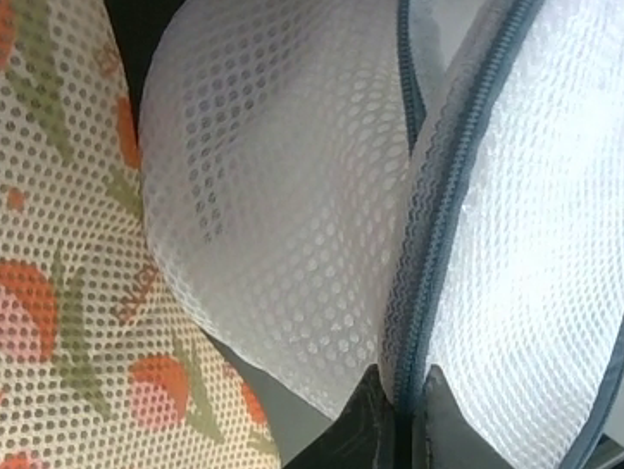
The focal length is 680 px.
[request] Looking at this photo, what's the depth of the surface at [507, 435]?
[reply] about 16.9 cm
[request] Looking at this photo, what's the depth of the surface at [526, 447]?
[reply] about 17.5 cm
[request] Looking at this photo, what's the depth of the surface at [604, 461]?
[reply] about 52.1 cm
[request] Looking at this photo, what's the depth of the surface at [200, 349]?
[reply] about 22.3 cm
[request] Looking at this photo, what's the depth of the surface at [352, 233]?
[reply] about 14.2 cm
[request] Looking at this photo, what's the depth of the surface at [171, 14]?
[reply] about 22.4 cm
